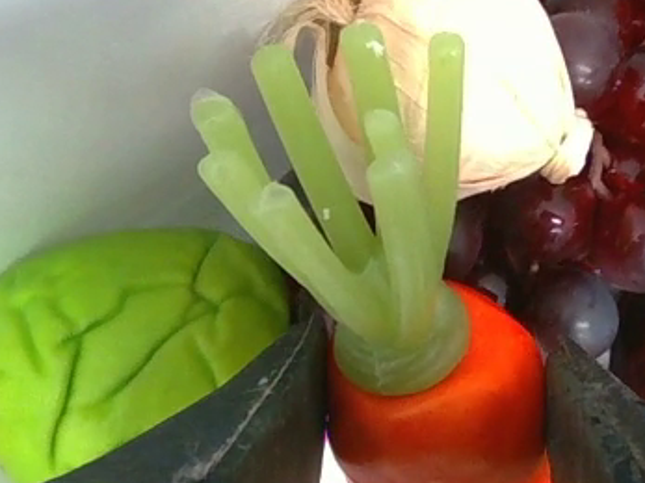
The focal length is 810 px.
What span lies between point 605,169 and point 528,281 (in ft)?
0.091

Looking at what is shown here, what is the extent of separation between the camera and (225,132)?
10.6 centimetres

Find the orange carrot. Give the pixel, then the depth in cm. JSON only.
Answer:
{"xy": [456, 448], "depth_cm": 12.5}

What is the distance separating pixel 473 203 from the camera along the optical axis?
0.521 feet

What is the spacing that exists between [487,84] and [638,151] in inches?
1.94

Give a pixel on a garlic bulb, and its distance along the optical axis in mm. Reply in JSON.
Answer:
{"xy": [482, 58], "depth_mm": 128}

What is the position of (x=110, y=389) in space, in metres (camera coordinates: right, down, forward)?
(-0.038, 0.027, 0.156)

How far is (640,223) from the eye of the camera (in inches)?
6.00

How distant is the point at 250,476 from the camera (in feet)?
0.295

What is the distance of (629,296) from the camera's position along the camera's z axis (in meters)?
0.167

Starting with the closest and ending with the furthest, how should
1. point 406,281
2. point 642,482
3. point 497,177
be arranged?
point 642,482, point 406,281, point 497,177

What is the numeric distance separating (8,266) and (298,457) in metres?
0.079

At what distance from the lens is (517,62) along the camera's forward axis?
131 mm

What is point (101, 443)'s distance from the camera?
15.5cm

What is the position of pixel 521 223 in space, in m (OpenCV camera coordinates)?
(0.040, -0.004, 0.158)

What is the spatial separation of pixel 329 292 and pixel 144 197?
0.211 ft

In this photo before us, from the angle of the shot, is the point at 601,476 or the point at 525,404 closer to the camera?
the point at 601,476

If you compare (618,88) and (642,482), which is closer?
(642,482)

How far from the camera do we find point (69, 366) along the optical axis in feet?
0.513
